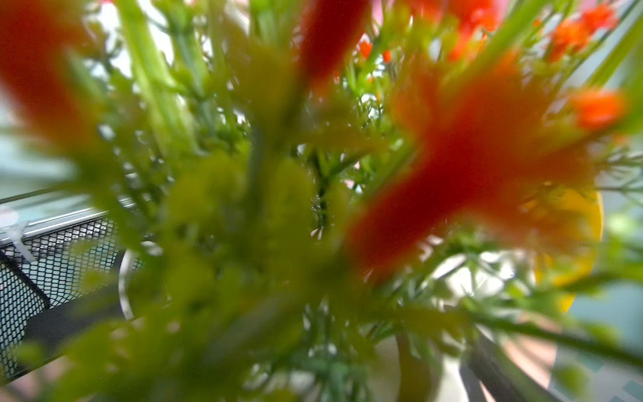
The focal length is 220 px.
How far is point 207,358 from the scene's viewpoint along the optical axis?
86 mm

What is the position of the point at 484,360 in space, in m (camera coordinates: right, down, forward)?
(0.051, 0.050, 0.071)

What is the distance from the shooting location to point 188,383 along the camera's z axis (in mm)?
80

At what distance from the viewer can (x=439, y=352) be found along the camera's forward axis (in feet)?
0.333

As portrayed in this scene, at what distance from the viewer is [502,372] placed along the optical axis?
0.210ft

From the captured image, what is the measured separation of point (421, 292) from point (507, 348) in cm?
6.7

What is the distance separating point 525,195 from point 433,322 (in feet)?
0.213

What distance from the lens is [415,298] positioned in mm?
112

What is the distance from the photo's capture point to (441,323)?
0.094m

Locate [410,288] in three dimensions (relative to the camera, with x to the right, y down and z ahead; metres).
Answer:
(0.042, 0.043, 0.110)

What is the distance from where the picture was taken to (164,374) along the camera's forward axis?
0.221 ft

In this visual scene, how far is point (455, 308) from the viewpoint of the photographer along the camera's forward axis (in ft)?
0.362

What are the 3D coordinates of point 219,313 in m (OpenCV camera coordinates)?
(-0.045, 0.047, 0.096)

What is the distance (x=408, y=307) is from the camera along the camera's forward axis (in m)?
0.100
